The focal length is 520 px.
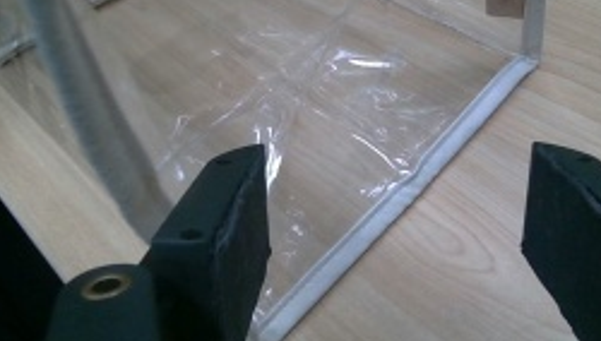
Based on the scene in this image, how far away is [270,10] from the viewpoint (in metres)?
0.321

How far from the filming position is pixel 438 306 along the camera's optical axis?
19.6 cm

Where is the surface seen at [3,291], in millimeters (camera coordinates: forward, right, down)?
(321, -169, 69)

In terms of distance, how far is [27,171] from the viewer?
0.864ft

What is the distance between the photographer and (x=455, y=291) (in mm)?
198

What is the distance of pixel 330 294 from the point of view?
0.205 metres

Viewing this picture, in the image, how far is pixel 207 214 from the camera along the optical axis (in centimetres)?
7.7

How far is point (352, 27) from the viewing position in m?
0.303

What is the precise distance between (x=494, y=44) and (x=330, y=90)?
0.096m

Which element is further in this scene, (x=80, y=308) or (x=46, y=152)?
(x=46, y=152)

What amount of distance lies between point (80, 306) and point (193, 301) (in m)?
0.014

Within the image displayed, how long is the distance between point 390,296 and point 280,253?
0.048 m

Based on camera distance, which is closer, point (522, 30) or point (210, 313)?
point (210, 313)

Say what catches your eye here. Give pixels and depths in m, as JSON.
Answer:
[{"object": "bag", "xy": [325, 85], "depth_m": 0.275}]

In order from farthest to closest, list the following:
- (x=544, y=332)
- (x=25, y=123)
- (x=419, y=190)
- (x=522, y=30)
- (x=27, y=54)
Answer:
1. (x=27, y=54)
2. (x=25, y=123)
3. (x=522, y=30)
4. (x=419, y=190)
5. (x=544, y=332)

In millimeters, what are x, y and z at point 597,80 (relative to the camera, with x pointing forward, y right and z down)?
(254, 154, -47)

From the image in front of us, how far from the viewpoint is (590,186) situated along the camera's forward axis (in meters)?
0.078

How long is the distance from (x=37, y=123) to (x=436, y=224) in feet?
0.685
